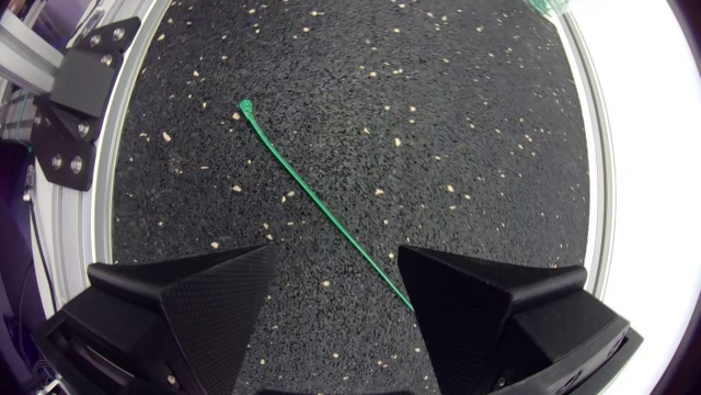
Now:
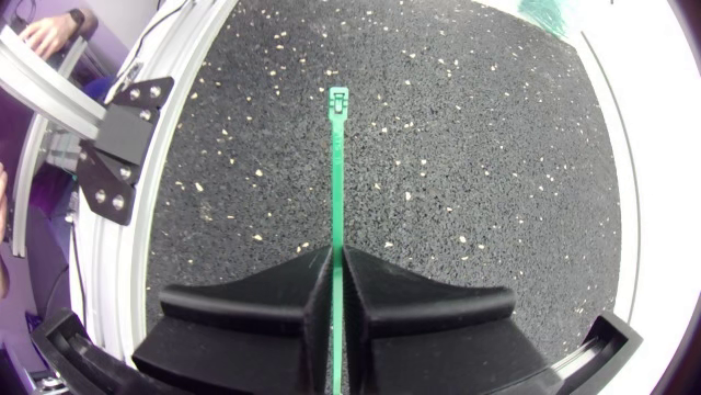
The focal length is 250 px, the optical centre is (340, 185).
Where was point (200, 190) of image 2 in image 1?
[168, 140]
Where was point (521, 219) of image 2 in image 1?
[503, 174]
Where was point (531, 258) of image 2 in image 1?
[512, 211]
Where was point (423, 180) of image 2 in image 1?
[412, 127]
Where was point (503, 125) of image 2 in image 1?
[487, 83]
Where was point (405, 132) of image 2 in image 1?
[394, 78]
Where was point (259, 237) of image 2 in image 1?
[238, 188]
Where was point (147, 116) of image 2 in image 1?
[108, 62]
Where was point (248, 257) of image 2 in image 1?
[226, 212]
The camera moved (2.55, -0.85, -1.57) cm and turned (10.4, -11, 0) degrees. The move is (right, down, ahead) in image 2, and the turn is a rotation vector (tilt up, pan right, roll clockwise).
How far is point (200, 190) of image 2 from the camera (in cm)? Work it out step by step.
Same point in image 1: (168, 140)
Lens distortion: too large to triangulate
Depth by eye: about 19.9 cm
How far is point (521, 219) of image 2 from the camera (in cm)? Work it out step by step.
Same point in image 1: (503, 174)
Lens distortion: too large to triangulate
Depth by eye: about 18.5 cm
